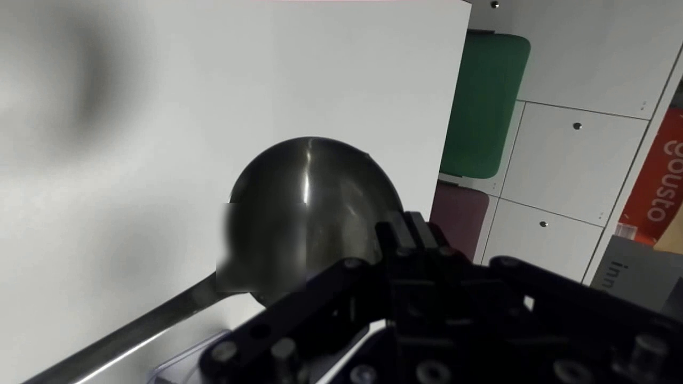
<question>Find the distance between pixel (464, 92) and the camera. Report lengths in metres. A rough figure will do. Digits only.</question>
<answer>1.2</answer>
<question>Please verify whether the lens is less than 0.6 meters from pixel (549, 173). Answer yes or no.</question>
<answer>no</answer>
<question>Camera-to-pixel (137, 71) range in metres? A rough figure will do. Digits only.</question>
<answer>0.2</answer>
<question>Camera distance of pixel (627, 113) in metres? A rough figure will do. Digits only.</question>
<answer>1.2</answer>
